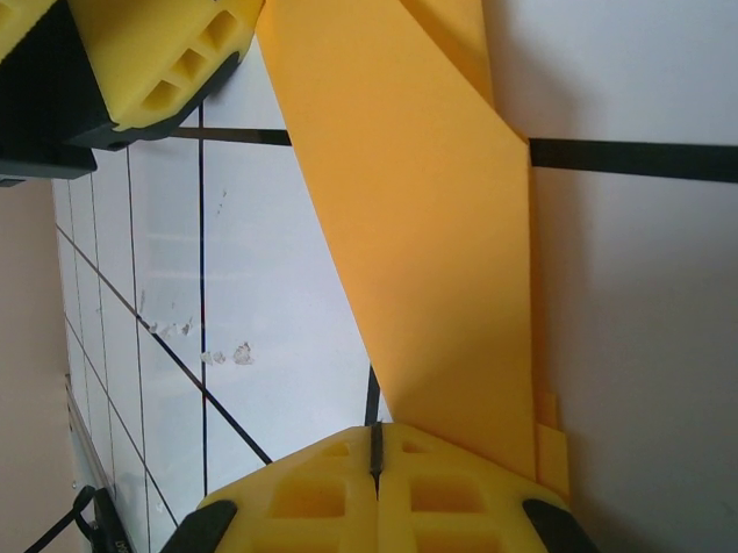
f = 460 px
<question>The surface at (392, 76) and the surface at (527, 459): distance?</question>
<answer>Best guess: 67 millimeters.</answer>
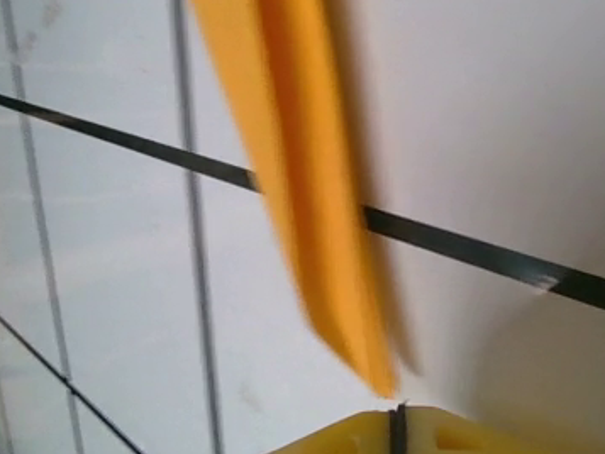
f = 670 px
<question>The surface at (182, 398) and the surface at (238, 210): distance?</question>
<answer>Best guess: 67 millimeters.</answer>
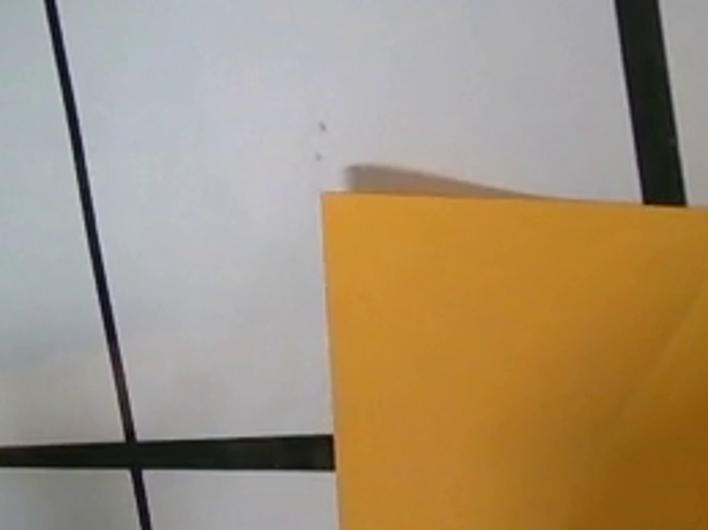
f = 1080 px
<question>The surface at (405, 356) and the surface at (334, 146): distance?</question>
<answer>Best guess: 23 millimeters.</answer>
